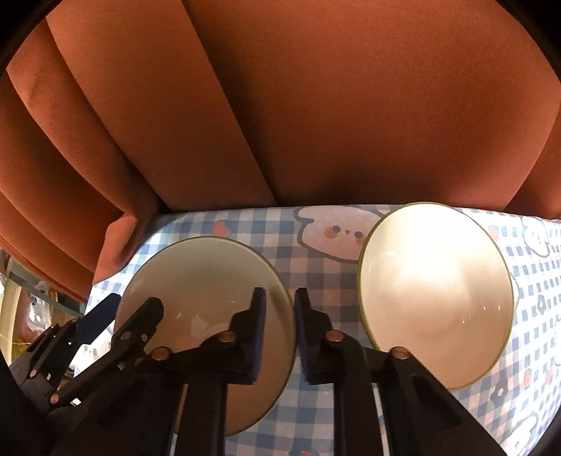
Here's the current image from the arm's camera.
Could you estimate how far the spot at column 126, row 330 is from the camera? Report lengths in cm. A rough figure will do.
9
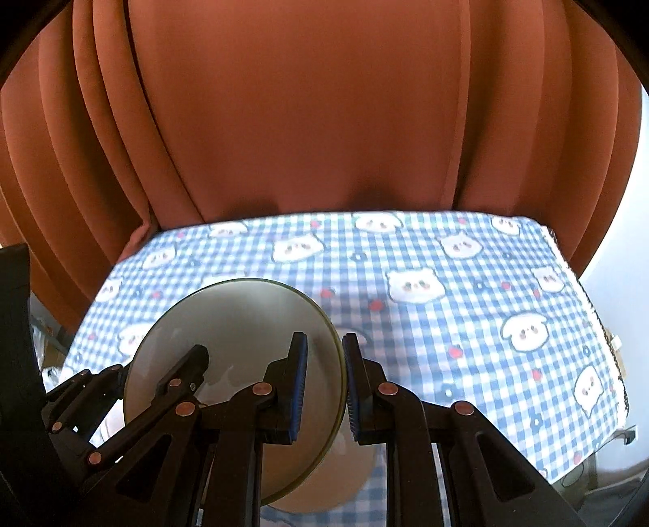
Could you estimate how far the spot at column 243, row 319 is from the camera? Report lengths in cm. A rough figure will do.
14
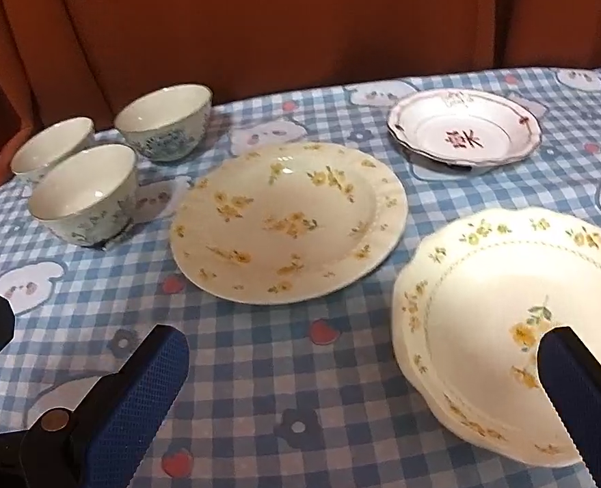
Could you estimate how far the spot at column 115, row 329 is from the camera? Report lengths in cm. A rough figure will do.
33
